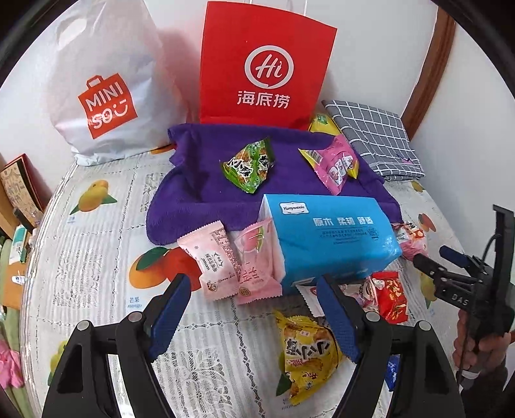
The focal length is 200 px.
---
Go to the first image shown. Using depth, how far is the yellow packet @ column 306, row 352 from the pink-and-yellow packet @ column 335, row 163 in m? 0.266 m
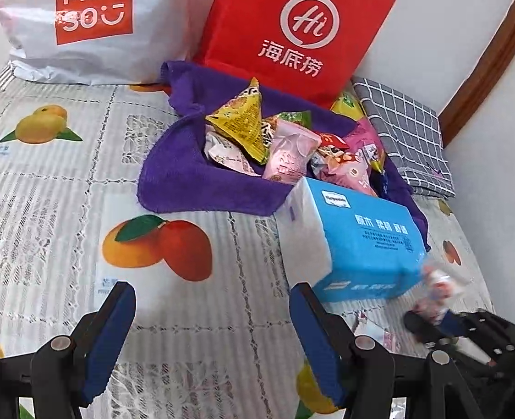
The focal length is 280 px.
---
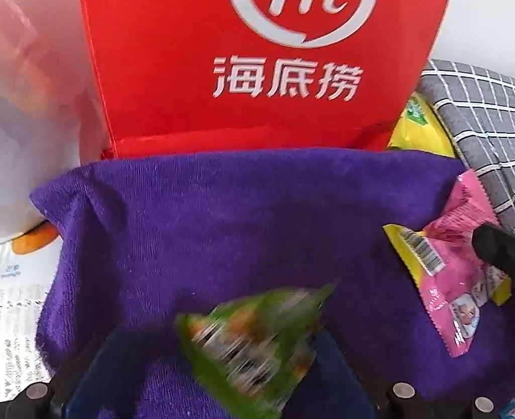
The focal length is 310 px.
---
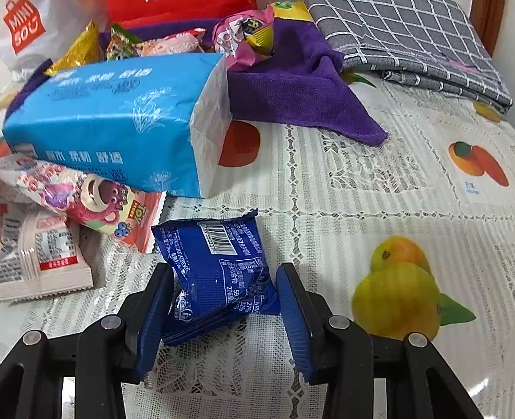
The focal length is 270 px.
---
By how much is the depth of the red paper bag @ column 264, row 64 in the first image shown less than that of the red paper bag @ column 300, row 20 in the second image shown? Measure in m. 0.041 m
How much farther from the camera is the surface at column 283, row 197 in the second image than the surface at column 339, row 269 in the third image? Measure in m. 0.055 m
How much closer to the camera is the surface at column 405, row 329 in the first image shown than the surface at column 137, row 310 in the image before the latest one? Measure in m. 0.100 m
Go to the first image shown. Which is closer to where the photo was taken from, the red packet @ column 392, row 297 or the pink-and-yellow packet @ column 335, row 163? The red packet
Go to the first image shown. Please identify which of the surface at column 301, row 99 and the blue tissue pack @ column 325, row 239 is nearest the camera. The blue tissue pack @ column 325, row 239
